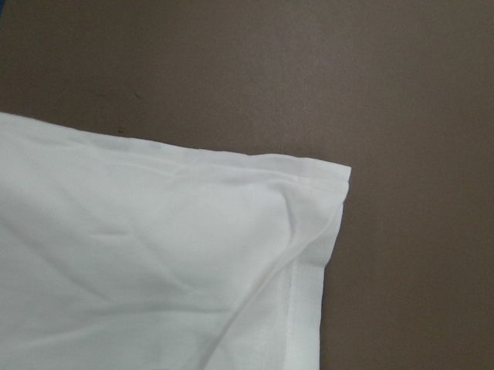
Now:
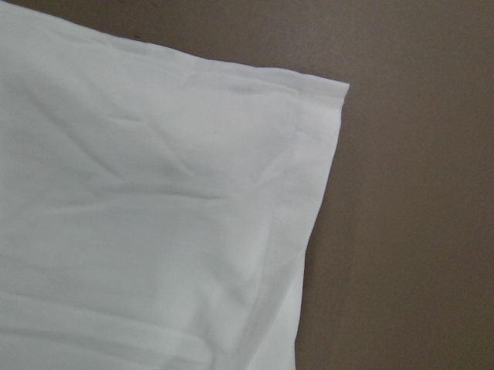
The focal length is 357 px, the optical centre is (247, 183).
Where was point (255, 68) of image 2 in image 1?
[249, 156]
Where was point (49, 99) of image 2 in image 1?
[21, 217]
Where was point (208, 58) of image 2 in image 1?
[196, 147]
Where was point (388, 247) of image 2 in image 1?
[407, 337]
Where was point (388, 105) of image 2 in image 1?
[391, 180]
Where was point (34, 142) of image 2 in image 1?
[4, 266]
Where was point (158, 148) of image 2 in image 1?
[148, 262]
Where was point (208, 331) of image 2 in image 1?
out of view
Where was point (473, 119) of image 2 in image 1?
[479, 185]
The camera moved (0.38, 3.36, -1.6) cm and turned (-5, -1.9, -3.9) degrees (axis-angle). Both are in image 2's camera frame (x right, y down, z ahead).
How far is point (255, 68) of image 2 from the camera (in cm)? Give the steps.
Match in image 1: (249, 156)
Lens distortion: small
With the camera's turn undone = (249, 156) rotated by (5, 1.9, 3.9) degrees = (264, 125)
Parallax in y = 125 - 68 = 57 px
Pixels from centre = 125 - 183 = -58 px
Depth = (focal length * move down - pixels from centre * move ahead) / parallax = (357 * 3.36 - (-58) * (-1.6)) / 57 = (1199.52 - 92.8) / 57 = 1106.72 / 57 = 19.4 cm
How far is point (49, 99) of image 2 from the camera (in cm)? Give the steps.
Match in image 1: (21, 217)
Lens distortion: small
With the camera's turn undone = (21, 217) rotated by (5, 1.9, 3.9) degrees = (37, 171)
Parallax in y = 171 - 99 = 72 px
Pixels from centre = 171 - 183 = -12 px
Depth = (focal length * move down - pixels from centre * move ahead) / parallax = (357 * 3.36 - (-12) * (-1.6)) / 72 = (1199.52 - 19.2) / 72 = 1180.32 / 72 = 16.4 cm
